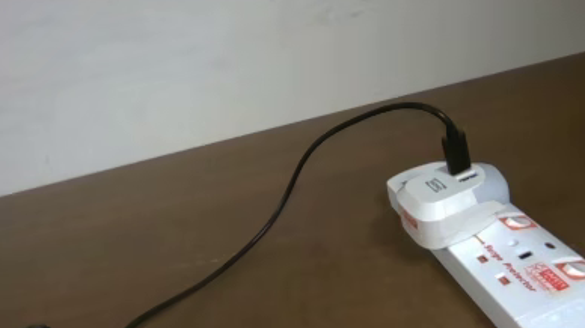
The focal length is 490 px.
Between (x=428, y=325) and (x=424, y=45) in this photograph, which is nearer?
(x=428, y=325)

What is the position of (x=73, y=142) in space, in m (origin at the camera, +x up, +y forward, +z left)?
(0.028, 0.636, 0.284)

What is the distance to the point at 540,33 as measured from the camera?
22.90 inches

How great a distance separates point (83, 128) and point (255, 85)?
8.99 inches

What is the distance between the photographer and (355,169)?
492 millimetres

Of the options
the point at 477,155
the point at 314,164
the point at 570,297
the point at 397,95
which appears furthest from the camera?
the point at 397,95

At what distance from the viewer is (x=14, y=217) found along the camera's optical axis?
602mm

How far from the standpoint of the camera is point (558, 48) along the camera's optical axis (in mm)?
591

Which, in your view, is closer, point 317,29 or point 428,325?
point 428,325

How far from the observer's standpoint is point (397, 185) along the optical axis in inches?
15.75

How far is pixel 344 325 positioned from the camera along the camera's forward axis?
319mm

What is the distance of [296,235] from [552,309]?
0.213 m

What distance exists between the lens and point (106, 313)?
0.395 metres

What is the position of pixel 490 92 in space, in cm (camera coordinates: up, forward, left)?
(8.2, 56.3, -22.9)

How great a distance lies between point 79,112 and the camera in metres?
0.617

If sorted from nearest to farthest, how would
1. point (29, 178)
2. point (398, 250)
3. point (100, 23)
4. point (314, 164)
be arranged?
point (398, 250) → point (314, 164) → point (100, 23) → point (29, 178)

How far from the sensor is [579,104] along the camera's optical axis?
1.600 feet

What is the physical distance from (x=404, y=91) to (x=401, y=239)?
0.929ft

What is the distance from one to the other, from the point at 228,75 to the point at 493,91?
31.3 cm

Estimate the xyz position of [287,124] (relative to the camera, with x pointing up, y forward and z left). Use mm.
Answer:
(51, 630, 6)

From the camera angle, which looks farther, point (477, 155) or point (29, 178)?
point (29, 178)

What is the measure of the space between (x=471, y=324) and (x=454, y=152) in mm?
110

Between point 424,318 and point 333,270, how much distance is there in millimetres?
83
